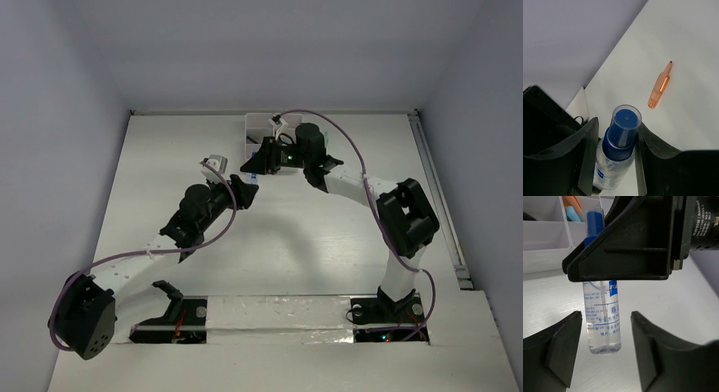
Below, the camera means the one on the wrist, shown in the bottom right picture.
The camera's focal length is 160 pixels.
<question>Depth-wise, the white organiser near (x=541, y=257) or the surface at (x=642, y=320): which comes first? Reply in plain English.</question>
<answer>The surface at (x=642, y=320) is closer.</answer>
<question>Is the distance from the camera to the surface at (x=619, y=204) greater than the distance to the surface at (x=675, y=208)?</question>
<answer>yep</answer>
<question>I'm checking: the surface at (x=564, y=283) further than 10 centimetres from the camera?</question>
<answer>yep</answer>
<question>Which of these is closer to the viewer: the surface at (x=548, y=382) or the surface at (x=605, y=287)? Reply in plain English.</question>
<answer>The nearer one is the surface at (x=548, y=382).</answer>
